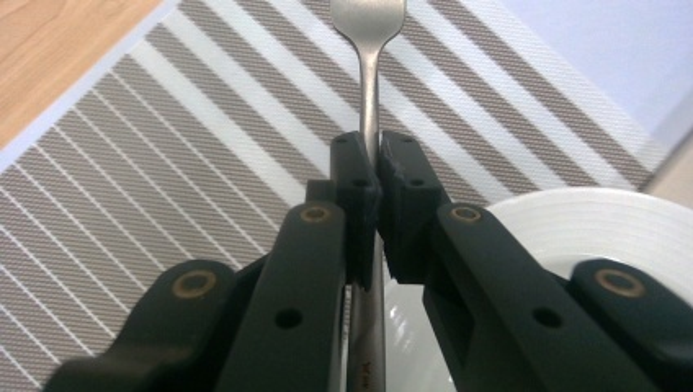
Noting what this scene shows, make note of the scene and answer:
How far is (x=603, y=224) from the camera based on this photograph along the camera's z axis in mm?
141

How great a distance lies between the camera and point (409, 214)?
8.4 centimetres

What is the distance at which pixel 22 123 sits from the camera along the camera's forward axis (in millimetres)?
169

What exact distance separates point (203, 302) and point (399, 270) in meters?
0.048

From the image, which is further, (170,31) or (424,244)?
(170,31)

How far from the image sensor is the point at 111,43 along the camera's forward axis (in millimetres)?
174

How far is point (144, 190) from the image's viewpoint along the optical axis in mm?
168

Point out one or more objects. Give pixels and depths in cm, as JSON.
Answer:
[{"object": "metal fork", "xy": [371, 74], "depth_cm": 13.0}, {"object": "white plate", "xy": [589, 224], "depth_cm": 14.1}]

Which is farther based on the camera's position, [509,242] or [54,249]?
[54,249]

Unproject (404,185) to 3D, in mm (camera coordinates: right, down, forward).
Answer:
(14, -3, 84)

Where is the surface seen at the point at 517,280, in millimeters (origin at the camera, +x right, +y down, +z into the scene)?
(29, 14, 60)

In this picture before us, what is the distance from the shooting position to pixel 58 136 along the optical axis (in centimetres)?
16.9

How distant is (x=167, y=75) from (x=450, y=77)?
140 millimetres

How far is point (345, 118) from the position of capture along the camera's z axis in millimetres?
175

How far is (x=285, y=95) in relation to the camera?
0.175 metres

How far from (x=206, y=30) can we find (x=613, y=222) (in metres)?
0.203

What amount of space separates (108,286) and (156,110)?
0.086 m
